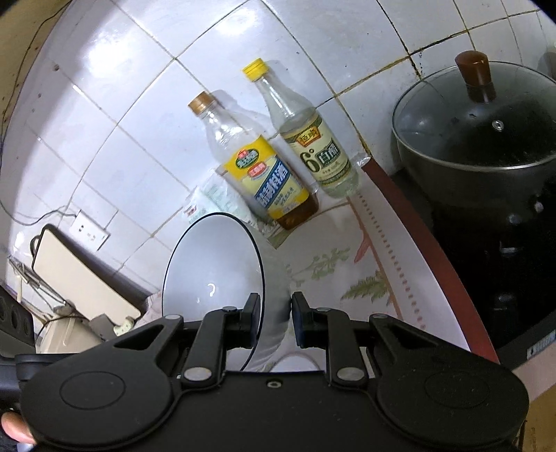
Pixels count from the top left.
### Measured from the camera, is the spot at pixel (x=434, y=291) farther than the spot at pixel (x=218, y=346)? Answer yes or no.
yes

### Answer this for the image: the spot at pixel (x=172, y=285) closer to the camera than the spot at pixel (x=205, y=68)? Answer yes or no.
yes

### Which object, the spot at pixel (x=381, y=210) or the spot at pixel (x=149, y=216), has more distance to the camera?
spot at pixel (x=149, y=216)

